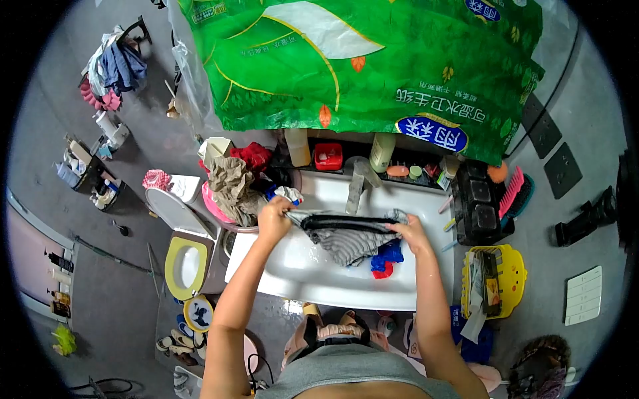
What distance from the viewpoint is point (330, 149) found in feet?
2.249

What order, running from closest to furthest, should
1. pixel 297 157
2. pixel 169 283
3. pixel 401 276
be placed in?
pixel 297 157 → pixel 401 276 → pixel 169 283

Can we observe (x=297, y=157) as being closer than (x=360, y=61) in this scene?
No

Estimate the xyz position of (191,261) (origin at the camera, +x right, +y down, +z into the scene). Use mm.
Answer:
(-922, 433, 1227)

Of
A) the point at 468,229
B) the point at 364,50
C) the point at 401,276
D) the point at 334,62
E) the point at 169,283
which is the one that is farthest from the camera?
the point at 169,283

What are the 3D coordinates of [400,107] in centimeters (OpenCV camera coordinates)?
(16.0, -18.5, 35.1)

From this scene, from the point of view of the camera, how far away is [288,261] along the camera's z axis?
759 mm

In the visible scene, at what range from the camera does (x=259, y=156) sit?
64.9cm

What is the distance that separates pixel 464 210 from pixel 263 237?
500mm

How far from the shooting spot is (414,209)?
2.447 ft

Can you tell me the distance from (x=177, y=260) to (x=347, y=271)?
3.550 feet

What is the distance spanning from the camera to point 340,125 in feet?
1.346

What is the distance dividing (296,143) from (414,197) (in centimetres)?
51.8

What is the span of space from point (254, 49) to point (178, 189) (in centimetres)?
90.5

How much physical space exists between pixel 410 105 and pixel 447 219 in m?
0.590

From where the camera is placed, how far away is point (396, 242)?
0.759 metres

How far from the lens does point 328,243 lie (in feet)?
2.178

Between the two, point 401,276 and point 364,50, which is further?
point 401,276

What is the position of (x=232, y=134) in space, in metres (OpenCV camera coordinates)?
(-0.383, -0.294, 0.814)

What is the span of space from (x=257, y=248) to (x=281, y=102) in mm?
305

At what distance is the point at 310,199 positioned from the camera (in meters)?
0.824

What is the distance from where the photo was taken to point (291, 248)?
32.04 inches

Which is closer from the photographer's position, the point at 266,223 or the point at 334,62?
the point at 334,62
